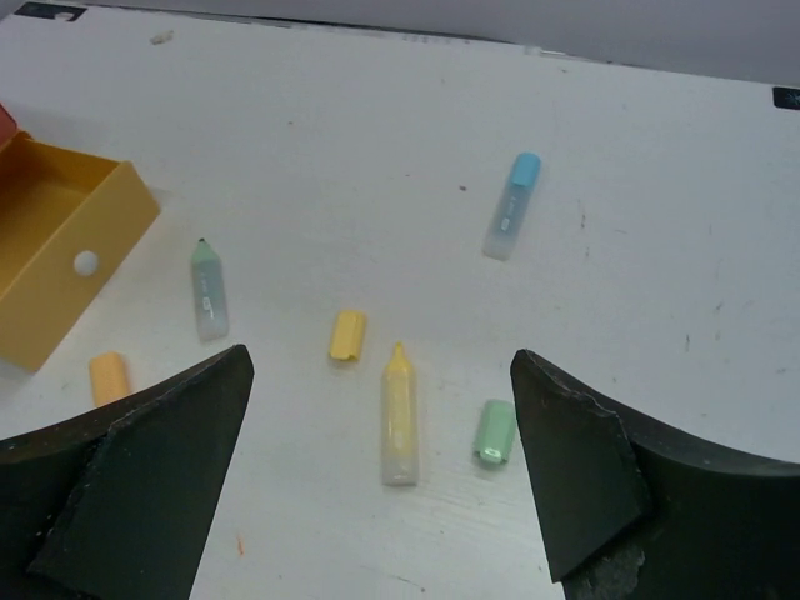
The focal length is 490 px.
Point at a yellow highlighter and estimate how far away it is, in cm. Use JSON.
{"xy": [401, 449], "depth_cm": 33.6}
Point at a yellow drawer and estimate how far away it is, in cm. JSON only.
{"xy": [56, 194], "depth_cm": 49.3}
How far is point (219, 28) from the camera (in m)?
0.635
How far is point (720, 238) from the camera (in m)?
0.407
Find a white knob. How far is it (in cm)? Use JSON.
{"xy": [88, 261], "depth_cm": 40.5}
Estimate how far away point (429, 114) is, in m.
0.515
